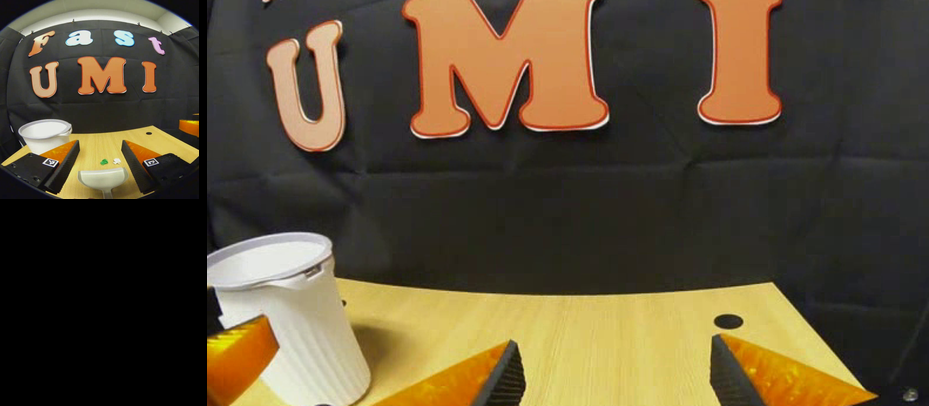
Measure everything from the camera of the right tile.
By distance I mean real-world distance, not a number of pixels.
the point at x=478, y=209 → the point at x=646, y=319 length ... 36.6 cm
depth of the point at x=579, y=198 ... 64.3 cm
the point at x=816, y=295 vs the point at x=549, y=37 farther ... The point at x=816, y=295
